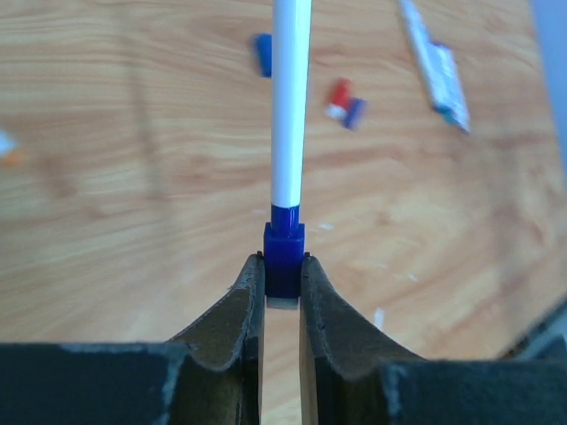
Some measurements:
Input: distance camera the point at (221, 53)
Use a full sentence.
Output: Seen from the camera, the point at (221, 53) lies at a depth of 320 millimeters.
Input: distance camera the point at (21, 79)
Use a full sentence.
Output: Seen from the camera, the point at (21, 79) lies at a depth of 236 millimeters.
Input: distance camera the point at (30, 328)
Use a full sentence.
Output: Seen from the camera, the point at (30, 328) lies at a depth of 225 millimeters.
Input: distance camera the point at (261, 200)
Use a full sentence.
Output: Seen from the camera, the point at (261, 200) lies at a depth of 327 millimeters.
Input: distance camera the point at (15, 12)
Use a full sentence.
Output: Seen from the camera, the point at (15, 12) lies at a depth of 238 millimeters.
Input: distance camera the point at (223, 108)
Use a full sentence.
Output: Seen from the camera, the point at (223, 108) lies at a depth of 316 millimeters.
